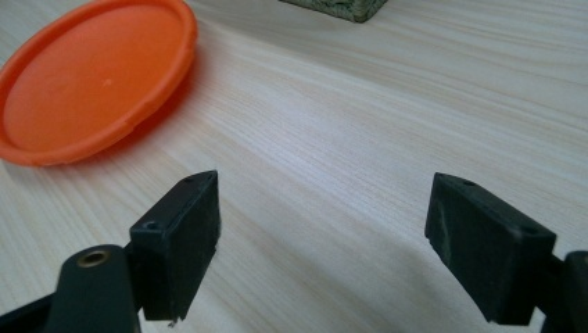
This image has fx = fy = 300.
> Report the depth value at the plate near (90, 77). I need it in centimeters. Digits only.
21.4
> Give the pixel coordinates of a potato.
not in this picture
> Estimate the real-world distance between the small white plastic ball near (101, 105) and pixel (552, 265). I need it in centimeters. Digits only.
not in frame
